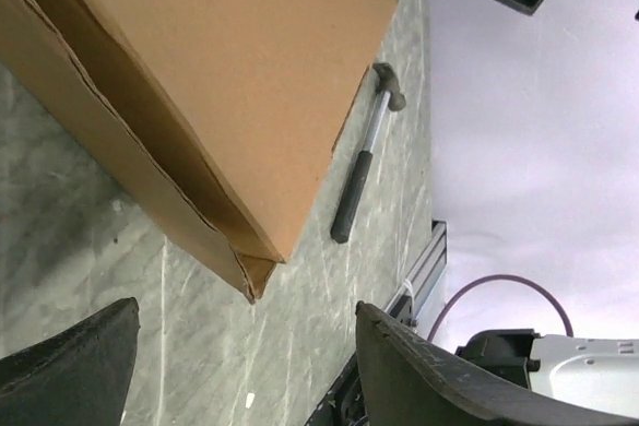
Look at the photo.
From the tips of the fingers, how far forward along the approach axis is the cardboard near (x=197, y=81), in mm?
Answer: Around 47 millimeters forward.
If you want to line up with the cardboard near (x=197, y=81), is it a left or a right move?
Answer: Left!
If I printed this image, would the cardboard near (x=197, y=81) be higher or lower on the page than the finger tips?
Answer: In the image, the cardboard near (x=197, y=81) appears higher than the finger tips.
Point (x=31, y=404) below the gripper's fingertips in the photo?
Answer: Yes.
